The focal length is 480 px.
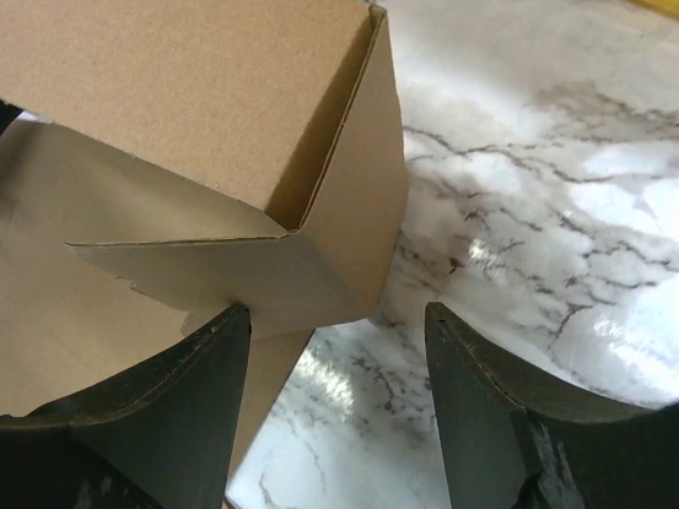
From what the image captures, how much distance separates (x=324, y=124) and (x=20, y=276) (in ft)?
0.750

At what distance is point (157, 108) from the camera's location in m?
0.101

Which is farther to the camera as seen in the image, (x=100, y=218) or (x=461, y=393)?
(x=100, y=218)

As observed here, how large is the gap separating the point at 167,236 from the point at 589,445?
0.205m

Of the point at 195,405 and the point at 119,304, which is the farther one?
the point at 119,304

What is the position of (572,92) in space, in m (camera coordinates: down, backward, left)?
(-0.056, -0.164, -0.081)

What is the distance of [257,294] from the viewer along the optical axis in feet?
0.454

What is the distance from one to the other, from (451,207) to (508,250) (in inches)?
1.01

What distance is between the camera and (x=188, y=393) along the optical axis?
0.315 feet

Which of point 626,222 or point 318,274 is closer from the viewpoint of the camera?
point 318,274

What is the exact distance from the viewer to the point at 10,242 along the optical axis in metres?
0.258

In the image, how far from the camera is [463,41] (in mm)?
182

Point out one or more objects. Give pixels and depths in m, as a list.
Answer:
- box (204,115): 0.098 m

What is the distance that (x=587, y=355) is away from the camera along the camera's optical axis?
15.2cm

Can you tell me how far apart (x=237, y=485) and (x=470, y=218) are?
13.8 centimetres

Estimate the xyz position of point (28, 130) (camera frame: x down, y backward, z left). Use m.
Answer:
(-0.067, -0.261, 0.167)

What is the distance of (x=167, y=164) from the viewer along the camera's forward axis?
0.097 meters

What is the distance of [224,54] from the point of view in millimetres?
101
